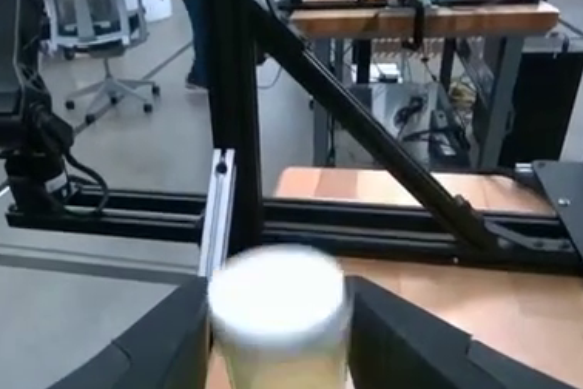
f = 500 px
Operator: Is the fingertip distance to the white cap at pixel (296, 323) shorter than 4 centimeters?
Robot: yes
